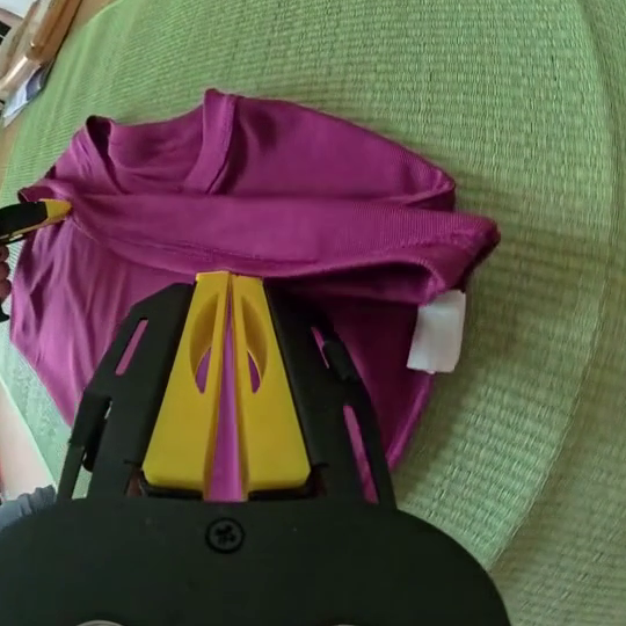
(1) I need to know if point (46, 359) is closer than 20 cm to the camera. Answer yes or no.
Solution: no
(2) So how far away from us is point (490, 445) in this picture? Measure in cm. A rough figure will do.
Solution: 16 cm
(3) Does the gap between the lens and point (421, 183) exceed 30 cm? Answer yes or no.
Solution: no
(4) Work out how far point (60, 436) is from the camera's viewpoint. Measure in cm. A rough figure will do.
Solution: 31 cm
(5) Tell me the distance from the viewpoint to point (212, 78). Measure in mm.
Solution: 237 mm
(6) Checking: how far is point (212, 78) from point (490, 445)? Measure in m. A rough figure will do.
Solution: 0.34 m
